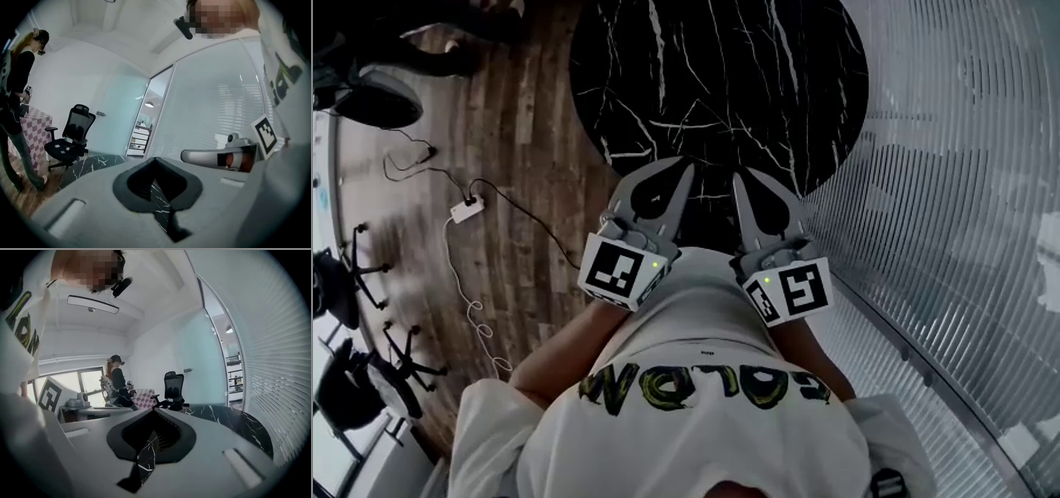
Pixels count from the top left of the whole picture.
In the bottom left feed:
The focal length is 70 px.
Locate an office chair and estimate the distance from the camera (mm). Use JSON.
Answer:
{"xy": [172, 390], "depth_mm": 1558}

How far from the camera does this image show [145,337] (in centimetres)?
228.9

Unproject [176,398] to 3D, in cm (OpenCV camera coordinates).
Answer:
(35.2, 42.7, 113.3)

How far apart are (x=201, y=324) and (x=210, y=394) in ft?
5.214

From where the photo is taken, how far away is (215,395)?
131.4 centimetres

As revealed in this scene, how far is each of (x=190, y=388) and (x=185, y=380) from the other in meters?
0.221

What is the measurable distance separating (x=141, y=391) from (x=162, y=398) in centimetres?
76.1

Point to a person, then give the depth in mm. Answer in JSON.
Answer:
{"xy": [116, 385], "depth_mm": 1030}

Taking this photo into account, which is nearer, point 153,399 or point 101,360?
point 153,399

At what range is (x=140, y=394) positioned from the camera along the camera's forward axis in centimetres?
146.9

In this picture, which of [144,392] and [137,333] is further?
[137,333]

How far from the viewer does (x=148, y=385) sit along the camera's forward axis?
2.406 metres

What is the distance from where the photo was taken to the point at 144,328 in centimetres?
227.4

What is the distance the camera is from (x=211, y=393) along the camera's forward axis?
4.491 ft

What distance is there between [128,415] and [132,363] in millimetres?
2925

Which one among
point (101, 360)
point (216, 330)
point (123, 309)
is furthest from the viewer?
point (101, 360)

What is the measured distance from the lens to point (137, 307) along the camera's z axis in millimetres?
1992

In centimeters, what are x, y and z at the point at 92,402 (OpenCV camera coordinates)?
(-227.4, 109.6, 208.9)

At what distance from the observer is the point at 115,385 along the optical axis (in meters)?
1.020
